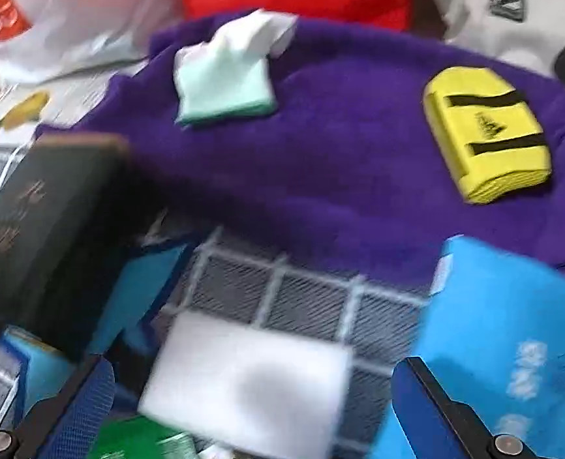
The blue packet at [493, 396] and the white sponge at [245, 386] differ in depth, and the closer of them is the blue packet.
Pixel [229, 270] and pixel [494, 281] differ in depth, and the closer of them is pixel [494, 281].
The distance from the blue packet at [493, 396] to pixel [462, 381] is 13 millimeters.
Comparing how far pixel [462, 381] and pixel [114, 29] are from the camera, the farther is pixel [114, 29].
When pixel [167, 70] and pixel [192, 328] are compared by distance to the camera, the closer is pixel [192, 328].
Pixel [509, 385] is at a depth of 115 millimeters.
